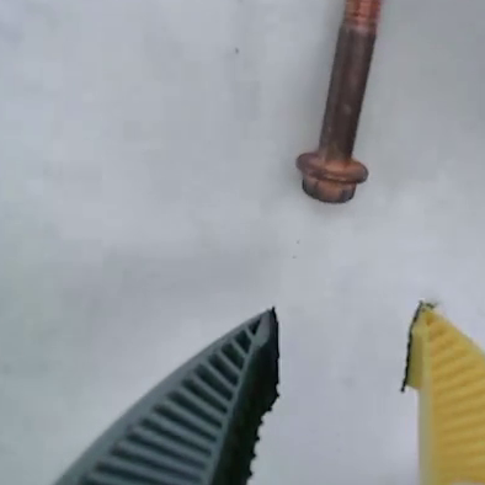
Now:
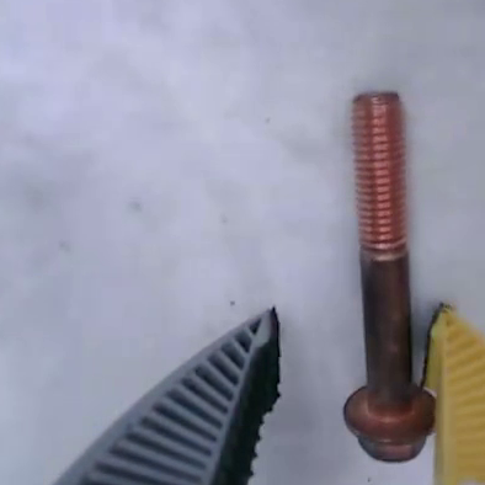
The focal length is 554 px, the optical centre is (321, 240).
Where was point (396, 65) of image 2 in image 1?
out of view
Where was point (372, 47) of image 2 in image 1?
out of view
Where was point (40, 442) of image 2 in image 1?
[28, 132]
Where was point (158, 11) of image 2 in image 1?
out of view
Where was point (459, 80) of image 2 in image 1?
out of view
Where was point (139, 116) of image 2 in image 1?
out of view
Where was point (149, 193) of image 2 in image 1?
out of view
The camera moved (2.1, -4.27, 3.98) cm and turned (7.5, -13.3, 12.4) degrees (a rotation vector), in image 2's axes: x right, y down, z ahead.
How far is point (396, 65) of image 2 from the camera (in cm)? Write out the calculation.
Same point in image 1: out of view, so can't triangulate
Depth ≈ 9.9 cm
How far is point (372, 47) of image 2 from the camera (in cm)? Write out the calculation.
Same point in image 1: out of view, so can't triangulate
Depth ≈ 9.8 cm
